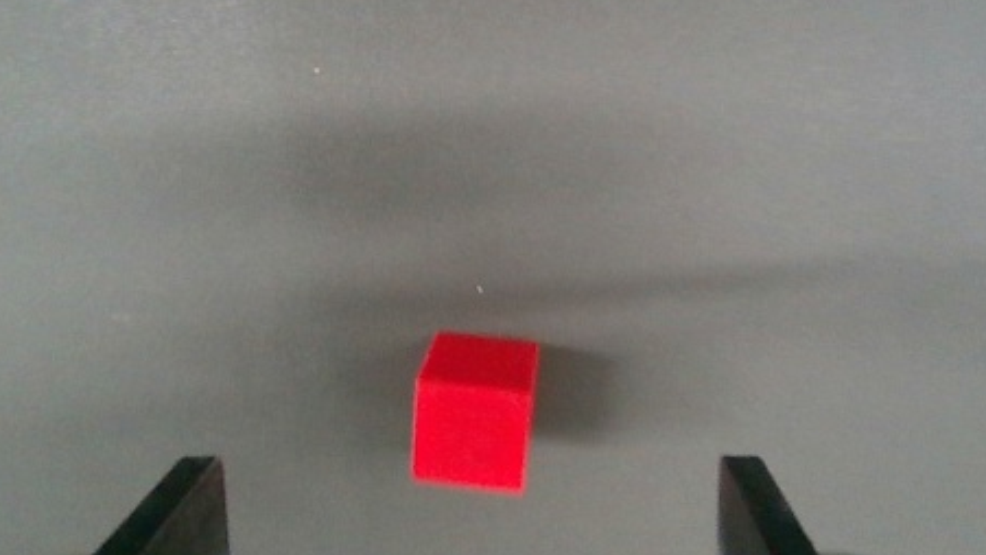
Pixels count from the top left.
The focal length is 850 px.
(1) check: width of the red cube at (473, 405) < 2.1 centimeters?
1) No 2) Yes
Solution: 1) No
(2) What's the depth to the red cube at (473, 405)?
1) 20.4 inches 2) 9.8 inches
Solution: 2) 9.8 inches
